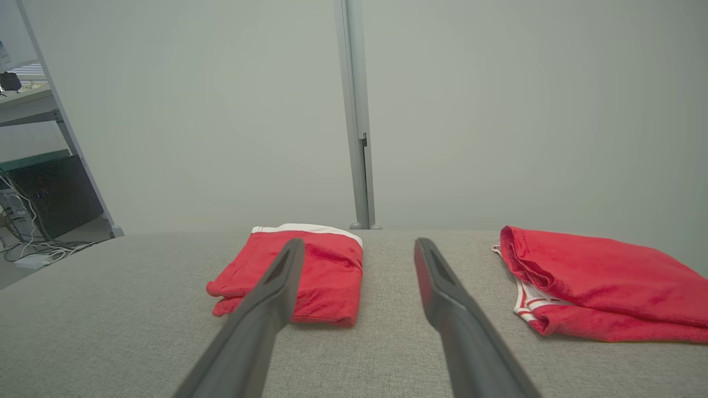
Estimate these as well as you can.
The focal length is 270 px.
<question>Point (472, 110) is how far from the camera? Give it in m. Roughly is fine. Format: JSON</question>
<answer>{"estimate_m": 0.63}</answer>
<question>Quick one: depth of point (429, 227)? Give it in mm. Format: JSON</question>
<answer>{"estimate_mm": 780}</answer>
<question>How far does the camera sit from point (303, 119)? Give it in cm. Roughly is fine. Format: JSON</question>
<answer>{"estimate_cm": 74}</answer>
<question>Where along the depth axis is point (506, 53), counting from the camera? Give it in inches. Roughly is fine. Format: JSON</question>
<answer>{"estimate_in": 23}</answer>
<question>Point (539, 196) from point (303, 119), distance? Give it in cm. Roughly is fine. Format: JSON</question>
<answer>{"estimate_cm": 64}</answer>
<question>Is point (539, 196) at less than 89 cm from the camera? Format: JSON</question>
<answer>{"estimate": true}</answer>
